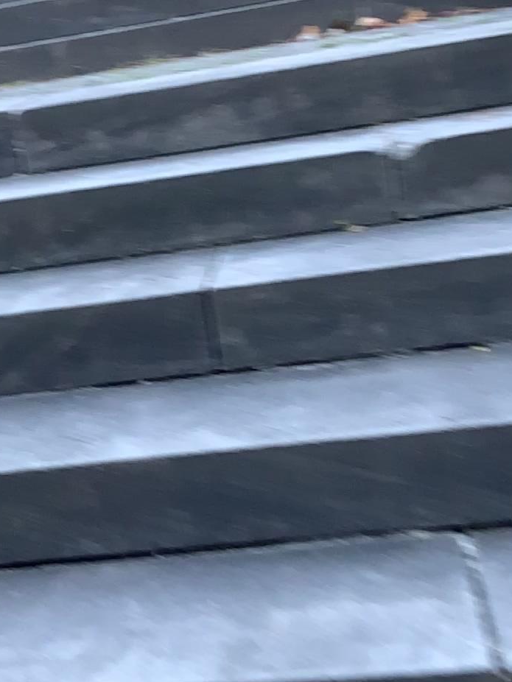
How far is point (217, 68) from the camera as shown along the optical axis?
2.58 meters

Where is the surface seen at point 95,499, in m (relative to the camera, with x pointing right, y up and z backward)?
(-0.22, -0.22, -1.62)

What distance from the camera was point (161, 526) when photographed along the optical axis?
162 cm

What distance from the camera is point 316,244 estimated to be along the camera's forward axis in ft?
6.76

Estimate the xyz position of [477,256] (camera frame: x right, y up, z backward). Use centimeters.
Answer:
(34, 13, -184)

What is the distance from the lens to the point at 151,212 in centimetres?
218

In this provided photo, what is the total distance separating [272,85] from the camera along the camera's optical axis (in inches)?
96.9

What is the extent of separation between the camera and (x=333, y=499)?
1590 millimetres

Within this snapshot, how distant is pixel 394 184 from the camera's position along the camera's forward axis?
2.11 m

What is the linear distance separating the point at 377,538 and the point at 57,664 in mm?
462

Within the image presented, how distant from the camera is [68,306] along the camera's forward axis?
192 centimetres

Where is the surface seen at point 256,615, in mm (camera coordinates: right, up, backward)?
(-1, -335, -1467)

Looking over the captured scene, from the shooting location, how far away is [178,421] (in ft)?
5.71
